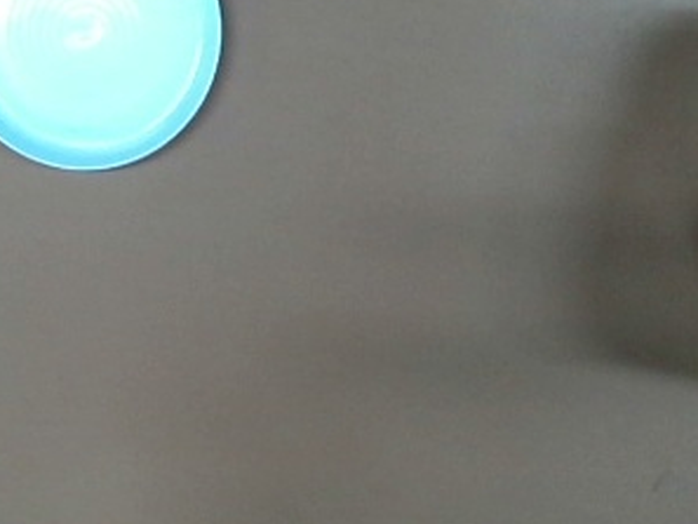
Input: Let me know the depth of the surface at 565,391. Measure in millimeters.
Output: ~694 millimeters
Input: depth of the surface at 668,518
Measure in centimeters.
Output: ~72.5 centimeters
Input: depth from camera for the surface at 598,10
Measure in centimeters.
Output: ~64.2 centimeters
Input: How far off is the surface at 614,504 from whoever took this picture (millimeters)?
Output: ~717 millimeters
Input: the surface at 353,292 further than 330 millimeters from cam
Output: Yes
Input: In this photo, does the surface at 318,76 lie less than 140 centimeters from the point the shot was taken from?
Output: Yes
